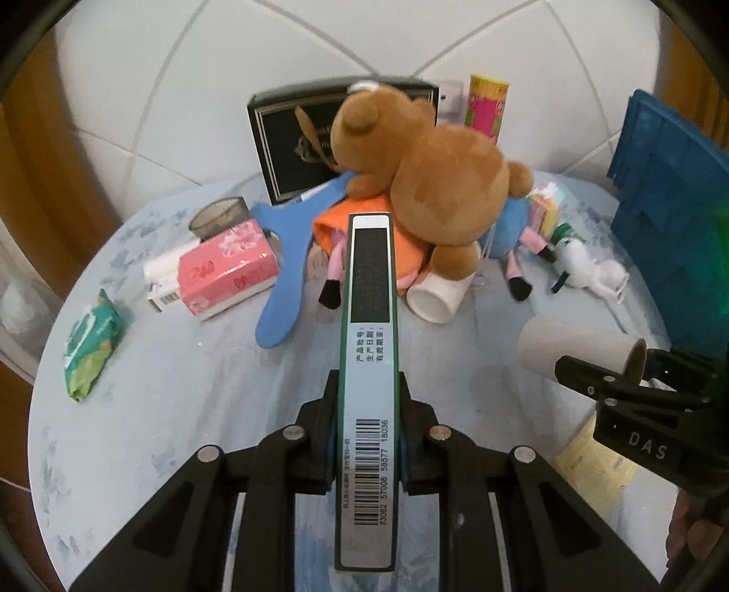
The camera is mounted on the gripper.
A string stretched from the spot at 559,438 to the spot at 563,257 would measure 9 in.
Between the spot at 377,294 and the spot at 192,185, the more distant from the lens is the spot at 192,185.
Judging by eye, the spot at 349,157 is 8 in from the camera.
The z-distance from the camera to the spot at 286,370 is 10 in.
Seen from the camera, the spot at 152,443 lies at a depth of 8 in.
The distance between the lens and the spot at 563,257 is 11 in.
